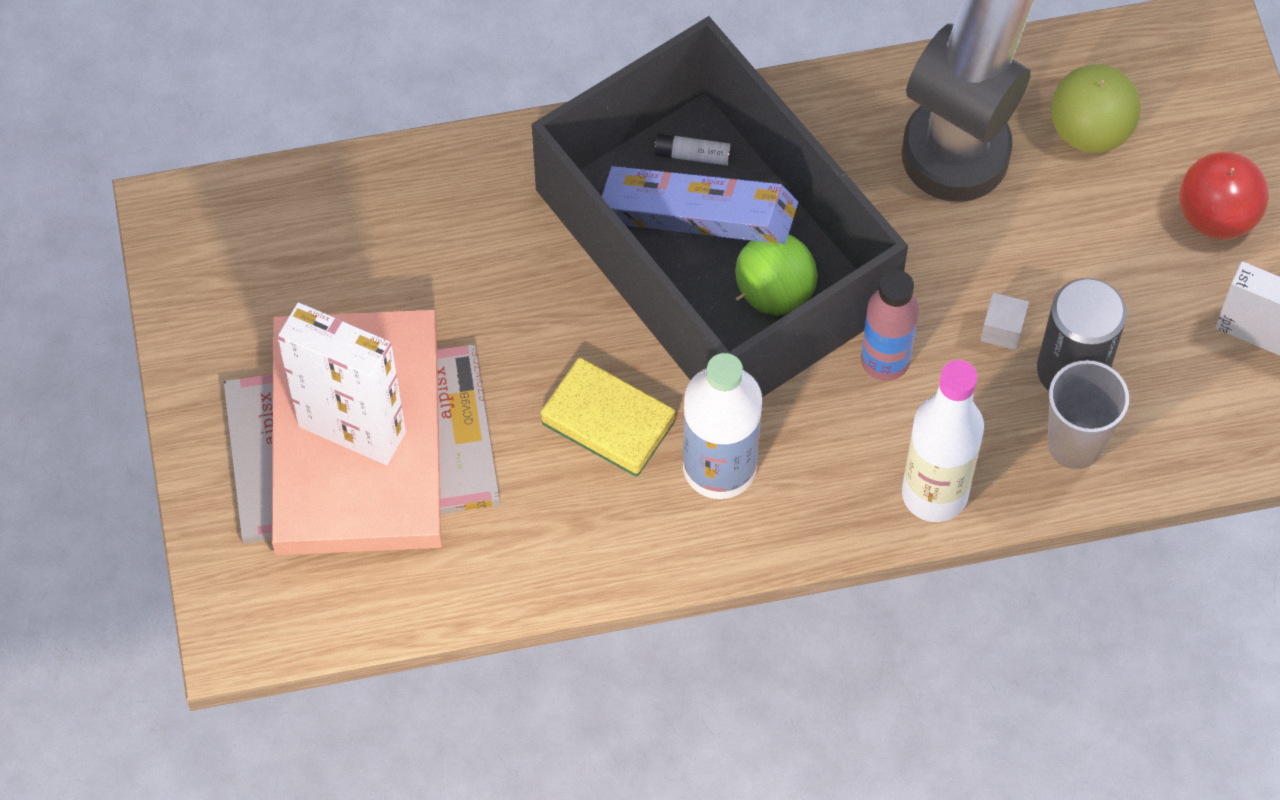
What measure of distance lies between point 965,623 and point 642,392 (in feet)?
2.802

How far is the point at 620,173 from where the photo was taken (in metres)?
2.791

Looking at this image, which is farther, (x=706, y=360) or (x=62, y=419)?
(x=62, y=419)

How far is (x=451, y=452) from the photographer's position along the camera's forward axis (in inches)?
106.85

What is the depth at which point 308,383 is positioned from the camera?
102.09 inches

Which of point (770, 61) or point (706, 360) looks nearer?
point (706, 360)

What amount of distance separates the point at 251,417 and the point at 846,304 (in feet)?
1.793

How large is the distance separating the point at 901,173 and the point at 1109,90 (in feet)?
0.685

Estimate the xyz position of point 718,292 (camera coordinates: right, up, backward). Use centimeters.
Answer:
(7.3, 10.0, -279.7)

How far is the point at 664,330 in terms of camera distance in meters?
2.742

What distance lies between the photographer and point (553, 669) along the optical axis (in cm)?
342.6

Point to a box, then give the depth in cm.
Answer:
[700, 204], 273.8 cm

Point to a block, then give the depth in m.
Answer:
[1004, 321], 2.748 m

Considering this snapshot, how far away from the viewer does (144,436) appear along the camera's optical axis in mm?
3557

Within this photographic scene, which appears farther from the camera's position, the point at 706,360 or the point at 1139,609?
the point at 1139,609

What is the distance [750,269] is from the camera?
8.969 feet

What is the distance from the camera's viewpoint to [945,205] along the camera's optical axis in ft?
9.320

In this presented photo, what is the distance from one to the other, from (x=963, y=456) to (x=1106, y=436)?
15.2 cm

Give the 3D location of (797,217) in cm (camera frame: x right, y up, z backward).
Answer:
(14.8, 17.1, -283.2)
